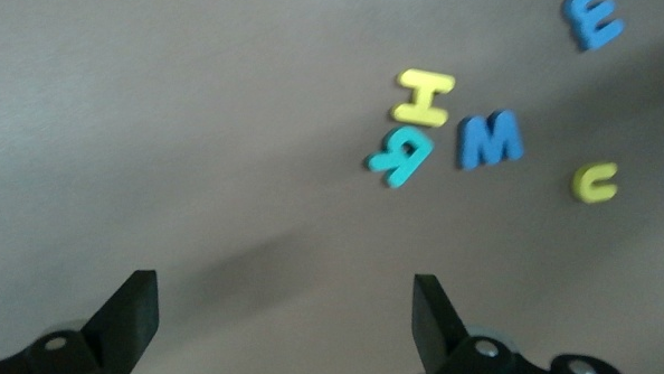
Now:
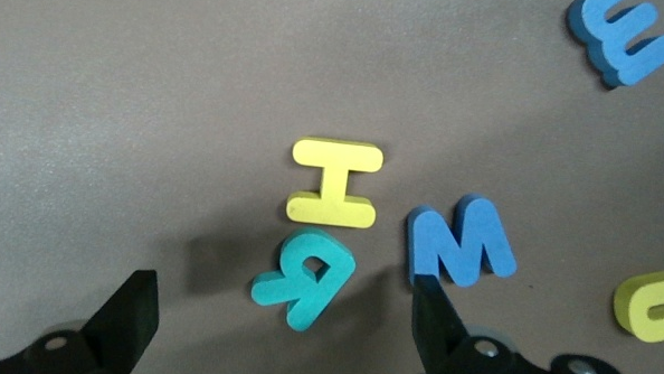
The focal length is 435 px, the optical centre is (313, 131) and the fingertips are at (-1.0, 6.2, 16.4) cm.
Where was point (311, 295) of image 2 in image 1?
[405, 165]
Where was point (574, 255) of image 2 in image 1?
[553, 149]
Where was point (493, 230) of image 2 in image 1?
[511, 130]
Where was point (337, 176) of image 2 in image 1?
[426, 93]
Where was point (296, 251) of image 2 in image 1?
[397, 139]
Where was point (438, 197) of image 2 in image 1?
[481, 110]
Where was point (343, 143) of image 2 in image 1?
[431, 73]
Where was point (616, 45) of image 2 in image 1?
[590, 24]
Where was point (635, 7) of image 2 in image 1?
[603, 1]
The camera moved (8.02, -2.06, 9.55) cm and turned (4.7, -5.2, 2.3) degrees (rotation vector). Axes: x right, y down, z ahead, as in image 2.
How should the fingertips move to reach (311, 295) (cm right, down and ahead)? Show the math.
Match in image 1: (405, 165)
Lens distortion: small
With the camera's turn undone = (405, 165) rotated by (-4.7, 5.2, -2.3) degrees = (450, 198)
Shift in x = 450 - 311 = 139 px
Pixels from centre = 450 - 313 = 137 px
Depth = (focal length * move right - pixels from centre * move ahead) / shift = (435 * 8.02 - 137 * 9.55) / 139 = (3488.7 - 1308.35) / 139 = 2180.35 / 139 = 15.7 cm
Right of the camera = (x - centre x) * depth / focal length = (311 - 313) * 15.7 / 435 = -0.1 cm
Down from the camera = (y - centre y) * depth / focal length = (295 - 131) * 15.7 / 435 = 5.9 cm
Offset = (right, down, depth) - fingertips = (-0.1, 5.9, 15.7) - (-1.0, 6.2, 16.4) = (0.9, -0.3, -0.7) cm
Between the fingers? yes
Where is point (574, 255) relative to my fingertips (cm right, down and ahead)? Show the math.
Match in image 1: (553, 149)
Lens distortion: small
With the camera's turn undone = (553, 149) rotated by (-4.7, 5.2, -2.3) degrees = (610, 176)
Shift in y = 176 - 255 = -79 px
Pixels from centre = 176 - 131 = 45 px
Depth = (focal length * move down - pixels from centre * move ahead) / shift = (435 * (-2.06) - 45 * 9.55) / (-79) = (-896.1 - 429.75) / (-79) = -1325.85 / (-79) = 16.8 cm
Right of the camera ~ 10.2 cm
Down from the camera ~ 4.9 cm
Offset = (right, down, depth) - fingertips = (10.2, 4.9, 16.8) - (-1.0, 6.2, 16.4) = (11.2, -1.3, 0.4) cm
Between the fingers? no
